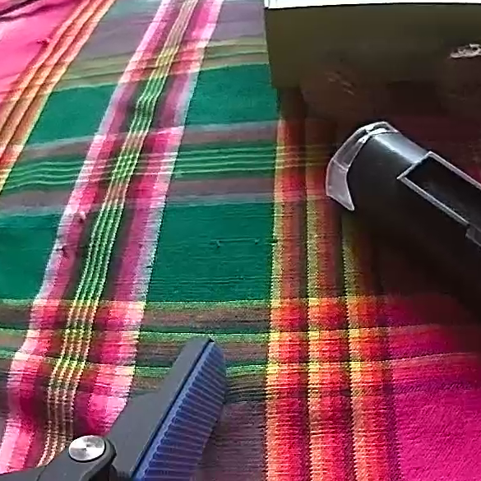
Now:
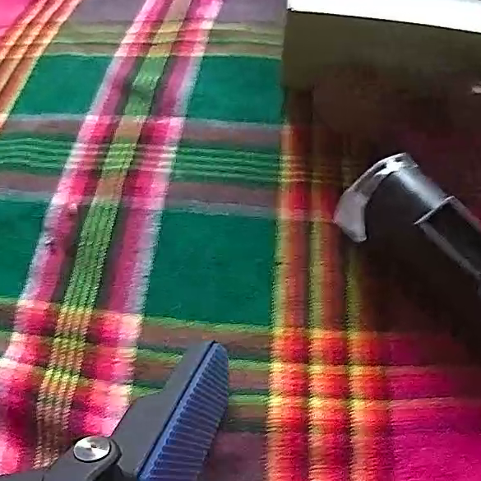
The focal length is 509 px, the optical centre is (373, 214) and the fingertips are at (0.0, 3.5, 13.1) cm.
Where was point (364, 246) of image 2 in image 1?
[356, 213]
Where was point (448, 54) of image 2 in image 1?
[431, 32]
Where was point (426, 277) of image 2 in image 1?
[416, 232]
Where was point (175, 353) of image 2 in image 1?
[176, 332]
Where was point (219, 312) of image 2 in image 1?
[219, 291]
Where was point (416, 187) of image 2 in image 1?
[396, 148]
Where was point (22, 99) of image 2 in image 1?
[36, 130]
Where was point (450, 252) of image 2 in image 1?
[434, 202]
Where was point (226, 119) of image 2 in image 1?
[222, 122]
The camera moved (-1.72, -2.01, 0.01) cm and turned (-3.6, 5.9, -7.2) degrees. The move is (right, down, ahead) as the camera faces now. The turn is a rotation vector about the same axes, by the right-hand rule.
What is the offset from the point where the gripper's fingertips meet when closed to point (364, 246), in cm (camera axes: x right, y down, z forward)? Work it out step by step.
In image 1: (356, 213)
Lens distortion: small
Corrected for the turn = (356, 213) rotated by (3.6, -5.9, 7.2) degrees = (305, 175)
Disparity in y = 175 - 246 = -71 px
Pixels from centre = 175 - 214 = -39 px
Depth = (focal length * move down - pixels from centre * move ahead) / disparity = (509 * (-2.01) - (-39) * 0.01) / (-71) = (-1023.09 - (-0.39)) / (-71) = -1022.7 / (-71) = 14.4 cm
Right of the camera = (x - centre x) * depth / focal length = (364 - 373) * 14.4 / 509 = -0.3 cm
Down from the camera = (y - centre y) * depth / focal length = (246 - 214) * 14.4 / 509 = 0.9 cm
From the fingertips = (right, down, depth) - fingertips = (-0.3, 0.9, 14.4) - (0.0, 3.5, 13.1) = (-0.3, -2.6, 1.3) cm
Between the fingers? no
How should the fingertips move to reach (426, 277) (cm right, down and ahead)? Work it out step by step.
In image 1: (416, 232)
Lens distortion: small
Corrected for the turn = (416, 232) rotated by (3.6, -5.9, 7.2) degrees = (363, 202)
Disparity in y = 202 - 277 = -75 px
Pixels from centre = 202 - 214 = -12 px
Depth = (focal length * move down - pixels from centre * move ahead) / disparity = (509 * (-2.01) - (-12) * 0.01) / (-75) = (-1023.09 - (-0.12)) / (-75) = -1022.97 / (-75) = 13.6 cm
Right of the camera = (x - centre x) * depth / focal length = (426 - 373) * 13.6 / 509 = 1.4 cm
Down from the camera = (y - centre y) * depth / focal length = (277 - 214) * 13.6 / 509 = 1.7 cm
From the fingertips = (right, down, depth) - fingertips = (1.4, 1.7, 13.6) - (0.0, 3.5, 13.1) = (1.4, -1.8, 0.5) cm
Between the fingers? maybe
